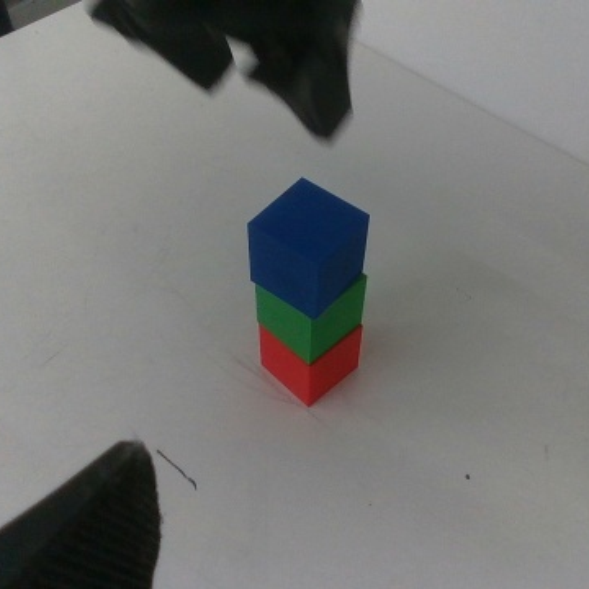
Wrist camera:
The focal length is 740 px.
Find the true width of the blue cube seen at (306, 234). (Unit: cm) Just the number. 7.0
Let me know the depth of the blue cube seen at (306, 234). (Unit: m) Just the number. 0.410
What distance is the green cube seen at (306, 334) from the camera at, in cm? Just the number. 45.2
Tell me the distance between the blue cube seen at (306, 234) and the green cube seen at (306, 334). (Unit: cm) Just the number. 7.1
